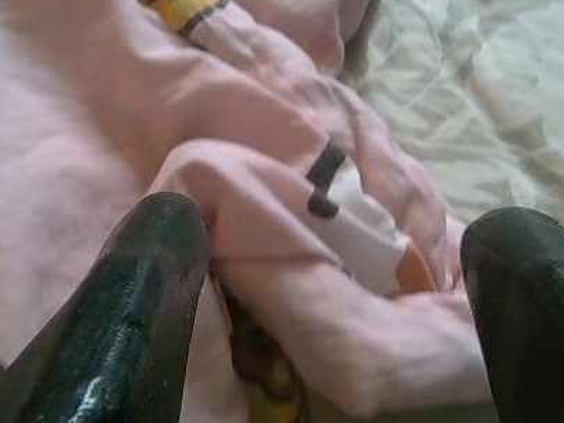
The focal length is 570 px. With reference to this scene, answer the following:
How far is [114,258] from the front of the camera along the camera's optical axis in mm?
78

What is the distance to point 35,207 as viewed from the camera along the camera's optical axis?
17.6 cm

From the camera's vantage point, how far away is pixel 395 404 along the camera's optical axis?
0.537 feet

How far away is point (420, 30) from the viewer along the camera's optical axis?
321mm

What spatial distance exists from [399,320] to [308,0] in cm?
16.3

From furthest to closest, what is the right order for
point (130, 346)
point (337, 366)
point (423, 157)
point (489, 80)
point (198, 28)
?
1. point (489, 80)
2. point (423, 157)
3. point (198, 28)
4. point (337, 366)
5. point (130, 346)

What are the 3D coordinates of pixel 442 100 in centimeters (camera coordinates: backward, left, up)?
(-29.5, -8.4, 5.8)

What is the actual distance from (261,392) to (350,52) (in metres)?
0.182

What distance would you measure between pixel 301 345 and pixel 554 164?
7.12 inches

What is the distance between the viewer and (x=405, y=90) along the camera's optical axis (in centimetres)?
29.4

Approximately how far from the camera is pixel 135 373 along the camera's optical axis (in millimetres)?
61

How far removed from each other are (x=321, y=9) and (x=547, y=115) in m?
0.130

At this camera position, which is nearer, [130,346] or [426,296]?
[130,346]

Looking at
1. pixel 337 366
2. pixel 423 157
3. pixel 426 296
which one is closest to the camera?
pixel 337 366

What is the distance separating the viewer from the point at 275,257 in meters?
0.168

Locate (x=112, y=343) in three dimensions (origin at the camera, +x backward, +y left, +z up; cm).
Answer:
(-6.1, 1.8, -1.4)

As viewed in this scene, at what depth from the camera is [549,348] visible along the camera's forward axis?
0.069 meters

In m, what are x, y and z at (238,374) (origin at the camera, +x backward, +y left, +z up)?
(-0.183, 0.014, -0.053)

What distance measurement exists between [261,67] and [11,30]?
9.5 cm

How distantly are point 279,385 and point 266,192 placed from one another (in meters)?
0.069

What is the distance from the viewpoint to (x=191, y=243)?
0.317ft

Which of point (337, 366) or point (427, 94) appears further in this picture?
point (427, 94)

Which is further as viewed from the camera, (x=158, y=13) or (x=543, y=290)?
(x=158, y=13)
